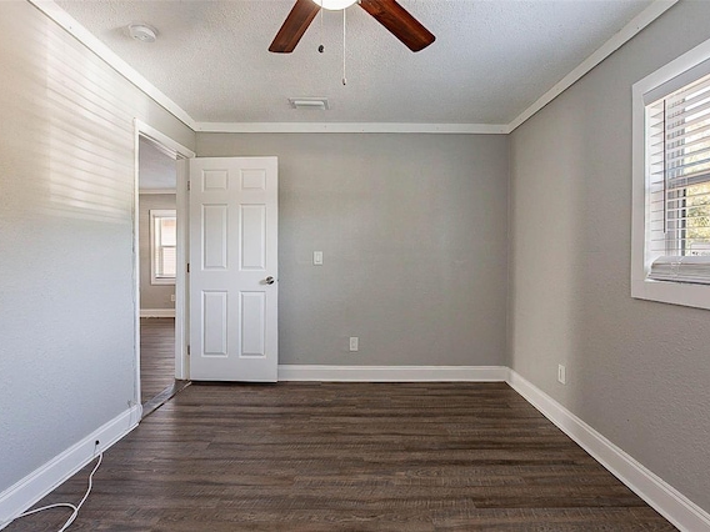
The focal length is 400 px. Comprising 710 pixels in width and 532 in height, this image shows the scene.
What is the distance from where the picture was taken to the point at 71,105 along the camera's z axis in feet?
7.21

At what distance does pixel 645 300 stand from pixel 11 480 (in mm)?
3070

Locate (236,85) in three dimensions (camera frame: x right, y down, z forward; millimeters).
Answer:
(-850, -1304, 2882)

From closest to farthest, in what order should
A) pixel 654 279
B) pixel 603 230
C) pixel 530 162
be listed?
pixel 654 279 → pixel 603 230 → pixel 530 162

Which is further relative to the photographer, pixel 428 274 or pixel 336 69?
pixel 428 274

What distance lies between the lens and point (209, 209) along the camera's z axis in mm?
3603

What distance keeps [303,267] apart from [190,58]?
190 centimetres

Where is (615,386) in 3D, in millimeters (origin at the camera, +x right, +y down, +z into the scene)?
(1431, 662, 2142)

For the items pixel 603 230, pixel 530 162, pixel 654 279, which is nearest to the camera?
pixel 654 279

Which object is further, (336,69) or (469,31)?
(336,69)

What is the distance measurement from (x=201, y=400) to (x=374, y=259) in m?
1.90

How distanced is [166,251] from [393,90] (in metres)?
6.12

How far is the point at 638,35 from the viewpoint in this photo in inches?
78.2

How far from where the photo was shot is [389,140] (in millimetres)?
3695

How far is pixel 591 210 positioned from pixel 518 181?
46.2 inches

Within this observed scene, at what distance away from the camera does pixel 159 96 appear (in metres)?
3.03

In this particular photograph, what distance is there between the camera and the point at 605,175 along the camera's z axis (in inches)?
87.9

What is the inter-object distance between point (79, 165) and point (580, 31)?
287 centimetres

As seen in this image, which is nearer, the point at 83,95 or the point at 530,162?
the point at 83,95

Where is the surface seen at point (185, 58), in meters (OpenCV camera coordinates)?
(-1.05, -1.29, 2.49)

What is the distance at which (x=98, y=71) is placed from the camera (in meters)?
2.39

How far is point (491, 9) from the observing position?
195cm

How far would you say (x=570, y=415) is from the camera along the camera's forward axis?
2.57 m
